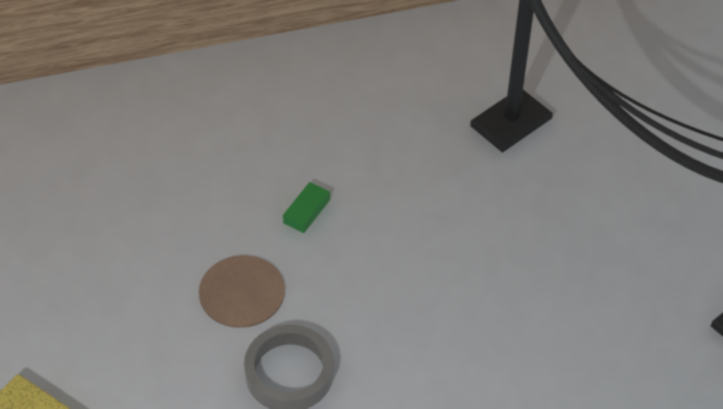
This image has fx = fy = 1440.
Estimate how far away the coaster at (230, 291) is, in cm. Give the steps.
Physical size ≈ 9.8 cm
Edges: (199, 291), (284, 291)
Size in pixels = 284 − 199 = 85 px
Depth = focal length × physical size ÷ size in pixels = 1440 × 9.8 ÷ 85 = 166.0 cm
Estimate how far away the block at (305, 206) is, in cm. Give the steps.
Physical size ≈ 3.3 cm
Edges: (296, 199), (317, 215)
Size in pixels = √((317 − 296)² + (215 − 199)²) = 26 px
Depth = focal length × physical size ÷ size in pixels = 1440 × 3.3 ÷ 26 = 182.8 cm
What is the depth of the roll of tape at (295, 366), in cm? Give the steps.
Physical size ≈ 9.7 cm
Edges: (244, 366), (332, 366)
Size in pixels = 332 − 244 = 88 px
Depth = focal length × physical size ÷ size in pixels = 1440 × 9.7 ÷ 88 = 158.7 cm
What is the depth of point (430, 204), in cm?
175.1
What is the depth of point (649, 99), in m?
1.86
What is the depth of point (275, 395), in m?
1.56
